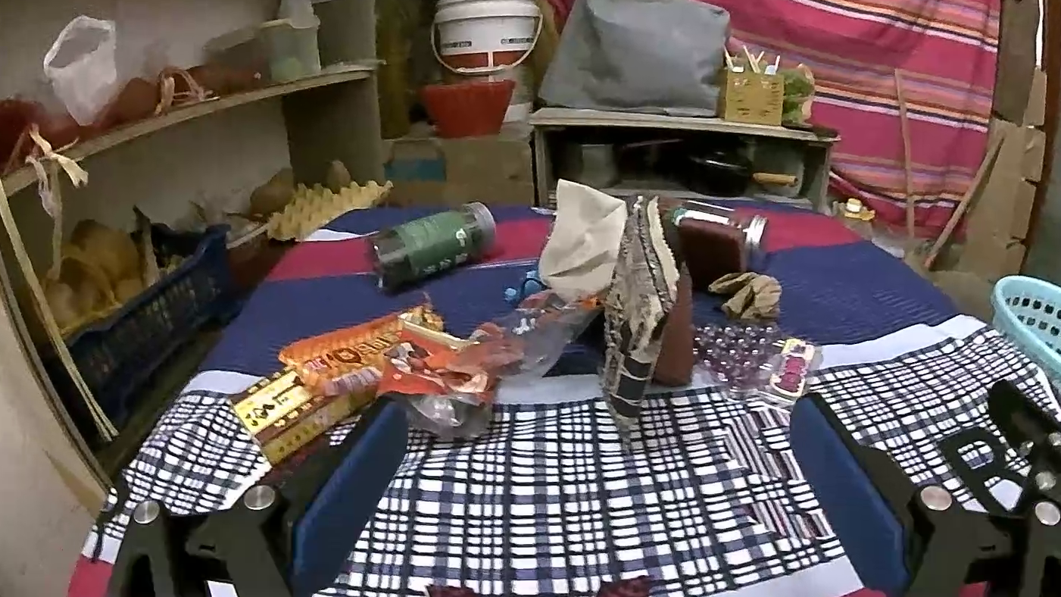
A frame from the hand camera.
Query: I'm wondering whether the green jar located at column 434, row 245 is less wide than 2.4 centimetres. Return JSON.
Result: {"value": false}
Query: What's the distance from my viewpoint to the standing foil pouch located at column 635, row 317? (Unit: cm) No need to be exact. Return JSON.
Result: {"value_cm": 22}
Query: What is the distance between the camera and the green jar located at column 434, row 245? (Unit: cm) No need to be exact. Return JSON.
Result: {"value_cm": 43}
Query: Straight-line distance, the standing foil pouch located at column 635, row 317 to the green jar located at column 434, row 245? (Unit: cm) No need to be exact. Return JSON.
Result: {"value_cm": 28}
